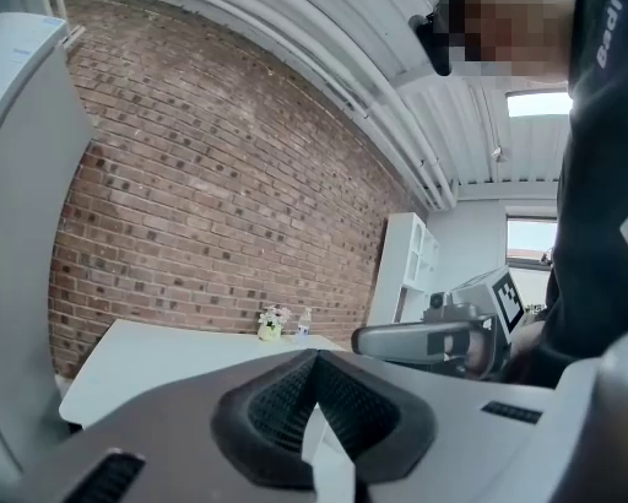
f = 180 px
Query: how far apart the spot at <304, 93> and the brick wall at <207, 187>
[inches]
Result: approximately 40.0in
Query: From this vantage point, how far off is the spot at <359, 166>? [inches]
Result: approximately 61.6in
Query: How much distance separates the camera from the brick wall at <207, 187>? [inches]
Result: approximately 32.2in
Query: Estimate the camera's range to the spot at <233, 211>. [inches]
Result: approximately 35.8in
